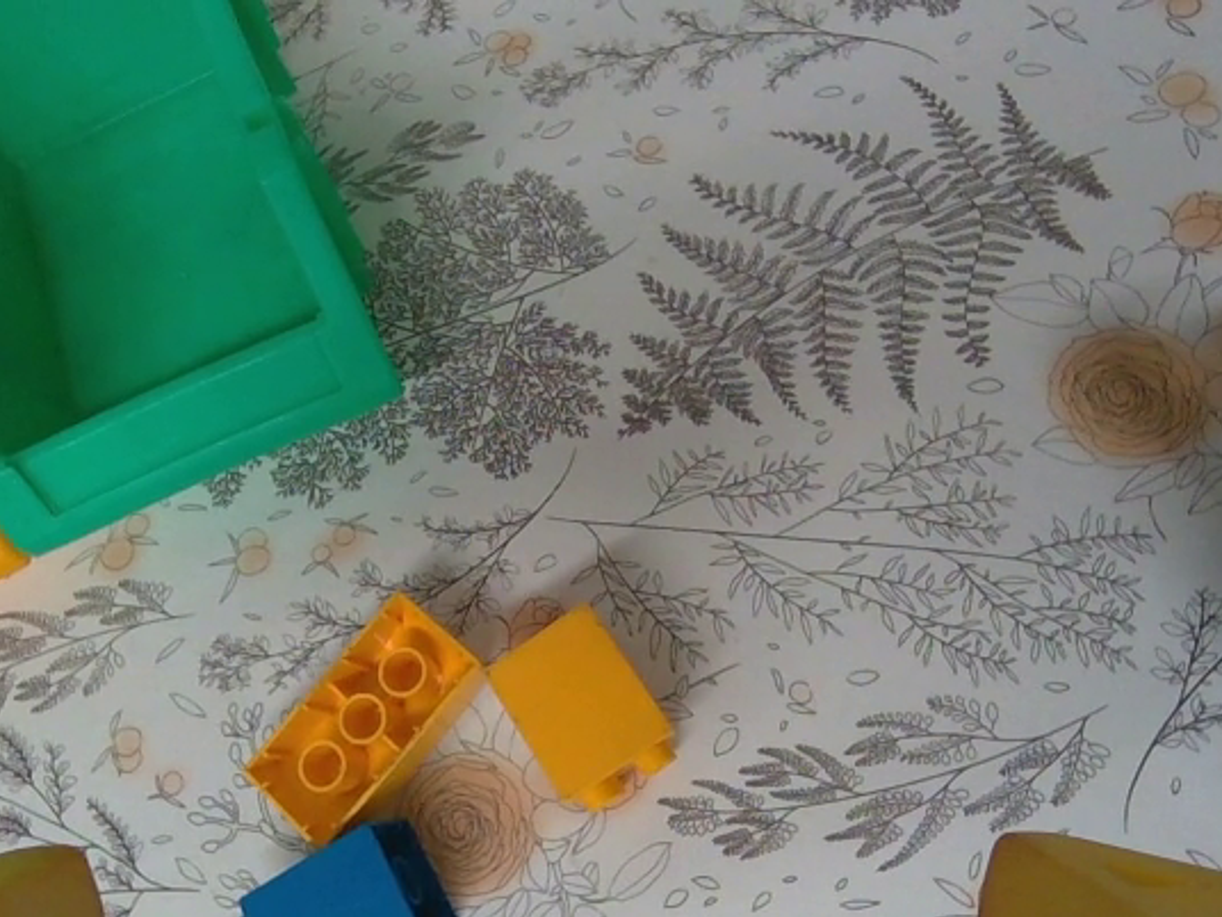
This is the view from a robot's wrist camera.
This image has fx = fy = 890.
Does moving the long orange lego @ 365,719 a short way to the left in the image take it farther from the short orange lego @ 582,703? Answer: Yes
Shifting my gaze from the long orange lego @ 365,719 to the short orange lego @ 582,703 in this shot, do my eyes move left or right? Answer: Right
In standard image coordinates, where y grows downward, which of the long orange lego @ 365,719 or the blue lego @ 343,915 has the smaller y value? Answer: The long orange lego
